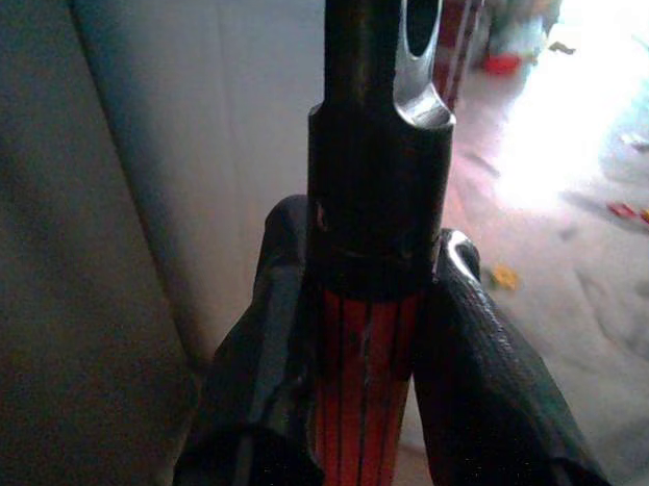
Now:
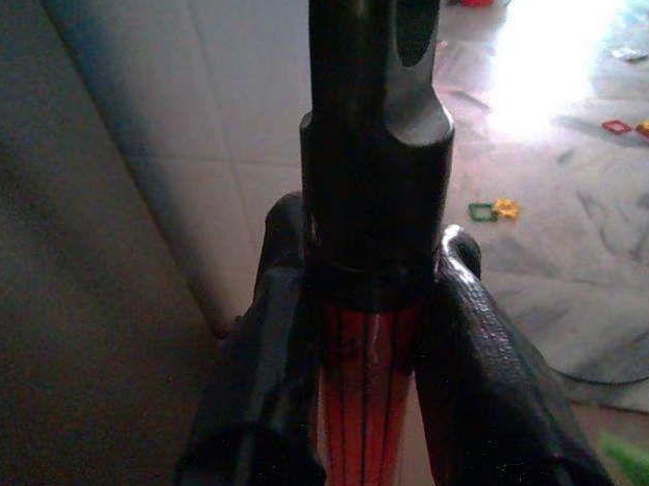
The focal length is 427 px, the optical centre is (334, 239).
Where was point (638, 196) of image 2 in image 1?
[637, 283]
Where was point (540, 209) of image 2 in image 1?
[539, 283]
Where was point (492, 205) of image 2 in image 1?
[492, 272]
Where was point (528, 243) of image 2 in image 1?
[524, 315]
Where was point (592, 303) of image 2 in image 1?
[582, 388]
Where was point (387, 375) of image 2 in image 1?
on the gripper
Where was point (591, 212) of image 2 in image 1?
[589, 293]
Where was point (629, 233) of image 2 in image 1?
[626, 320]
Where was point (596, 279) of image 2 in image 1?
[589, 363]
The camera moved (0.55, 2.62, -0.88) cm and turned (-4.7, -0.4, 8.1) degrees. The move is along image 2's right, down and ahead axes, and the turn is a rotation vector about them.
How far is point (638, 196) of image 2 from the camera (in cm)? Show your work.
Same point in image 1: (637, 283)
Lens distortion: small
Without the rotation = (637, 283) rotated by (4.7, 0.4, -8.1) degrees = (642, 205)
Disparity in y = 205 − 196 = 9 px, too small to triangulate
Estimated depth ≈ 124.1 cm
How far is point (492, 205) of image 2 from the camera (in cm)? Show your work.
Same point in image 1: (492, 272)
Lens distortion: small
Without the rotation = (492, 272) rotated by (4.7, 0.4, -8.1) degrees = (496, 214)
Disparity in y = 214 − 205 = 9 px, too small to triangulate
Estimated depth ≈ 124.3 cm
